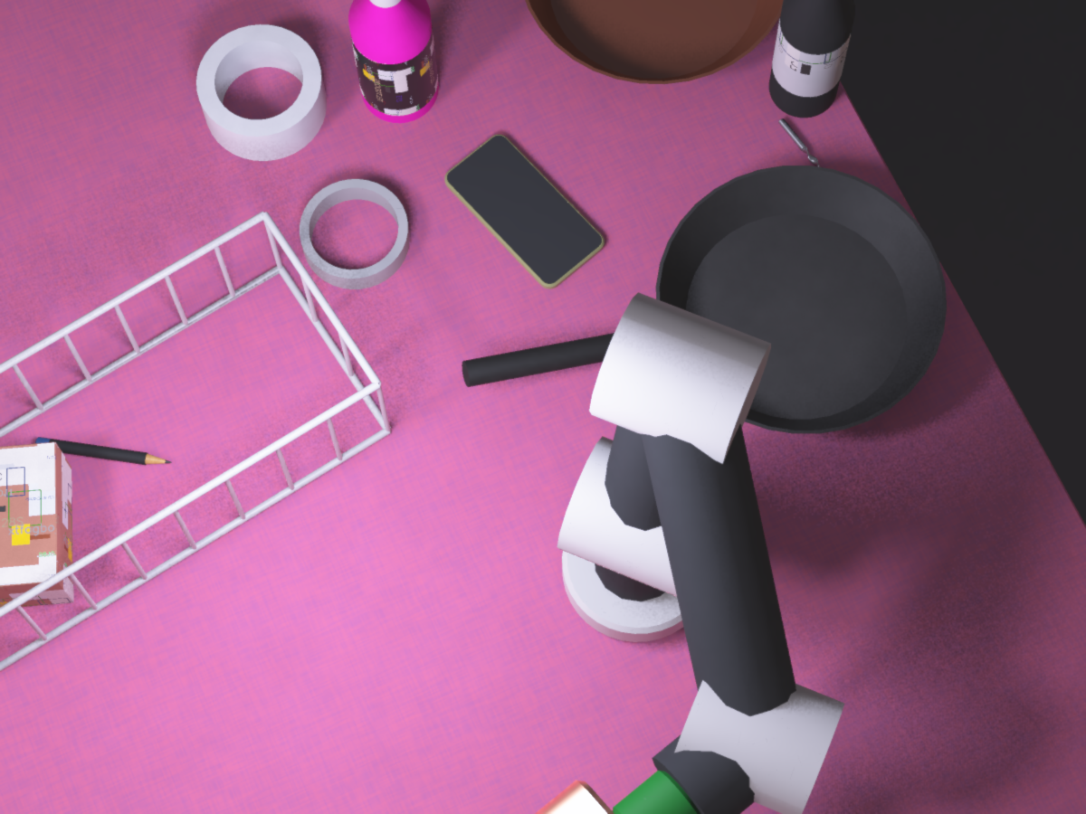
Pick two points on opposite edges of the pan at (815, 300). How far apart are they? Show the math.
True span ≈ 23.7 cm
Opposite edges: (729, 181), (892, 406)
Span in the image = sqrt((892 - 729)^2 + (406 - 181)^2) = 278 px
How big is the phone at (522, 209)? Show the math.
True span ≈ 14.1 cm
Opposite edges: (470, 154), (578, 268)
Span in the image = sqrt((578 - 470)^2 + (268 - 154)^2) = 157 px
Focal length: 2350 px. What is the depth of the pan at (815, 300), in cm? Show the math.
Distance = focal length * true span / span in the image = 2350 * 23.7 / 278 = 200.3 cm
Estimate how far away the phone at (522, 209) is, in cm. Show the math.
Distance = focal length * true span / span in the image = 2350 * 14.1 / 157 = 211.1 cm
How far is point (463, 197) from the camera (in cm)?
201.1
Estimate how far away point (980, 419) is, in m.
1.947
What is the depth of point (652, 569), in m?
1.730
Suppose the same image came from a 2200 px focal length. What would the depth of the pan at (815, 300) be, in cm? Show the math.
Distance = focal length * true span / span in the image = 2200 * 23.7 / 278 = 187.6 cm
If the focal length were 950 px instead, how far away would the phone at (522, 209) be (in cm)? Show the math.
Distance = focal length * true span / span in the image = 950 * 14.1 / 157 = 85.3 cm
